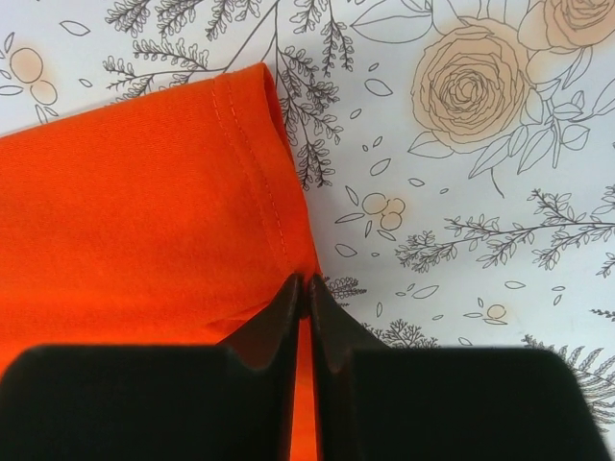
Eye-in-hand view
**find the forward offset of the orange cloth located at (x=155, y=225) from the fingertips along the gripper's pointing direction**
about 2.0 cm

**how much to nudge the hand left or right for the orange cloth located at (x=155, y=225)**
left by 6.1 cm

